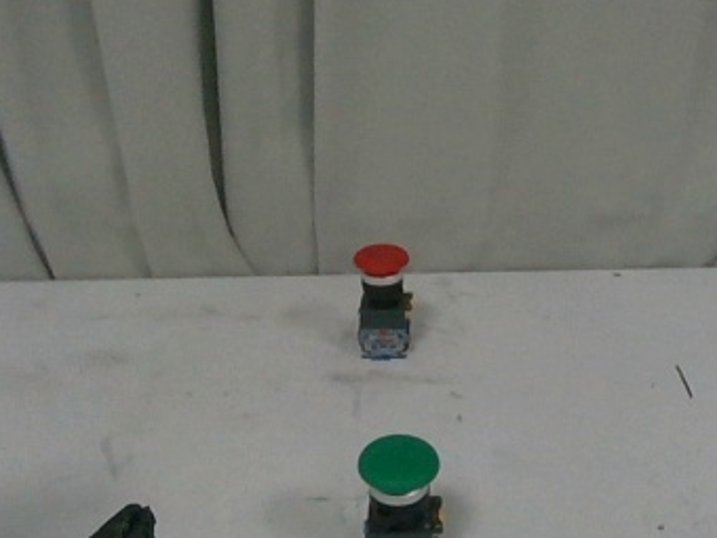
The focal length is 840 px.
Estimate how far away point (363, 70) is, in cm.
59.8
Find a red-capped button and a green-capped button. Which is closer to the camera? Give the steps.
Red-capped button: at (382, 258), depth ≈ 57.8 cm
Green-capped button: at (397, 463), depth ≈ 39.2 cm
Depths: 39.2 < 57.8
Answer: green-capped button
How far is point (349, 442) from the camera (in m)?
0.528
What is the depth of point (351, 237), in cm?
69.0
